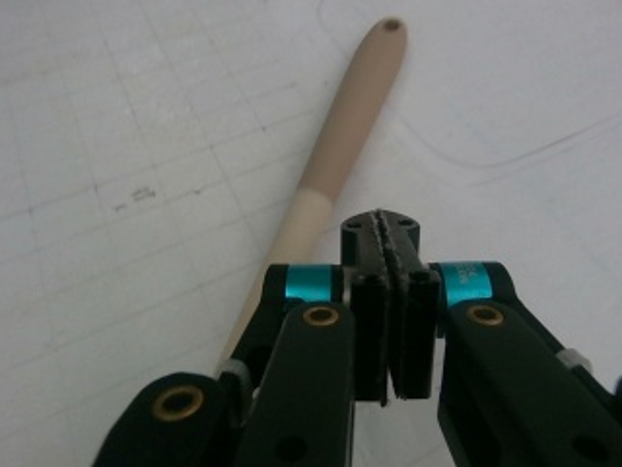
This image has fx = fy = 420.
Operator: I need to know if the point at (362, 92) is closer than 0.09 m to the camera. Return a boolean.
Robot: false
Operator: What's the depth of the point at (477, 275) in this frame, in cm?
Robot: 7.7
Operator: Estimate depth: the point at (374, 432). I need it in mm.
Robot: 119
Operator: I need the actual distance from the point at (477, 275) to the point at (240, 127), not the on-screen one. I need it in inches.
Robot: 5.2
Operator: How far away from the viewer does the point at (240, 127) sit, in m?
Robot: 0.182
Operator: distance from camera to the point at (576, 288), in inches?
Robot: 5.6
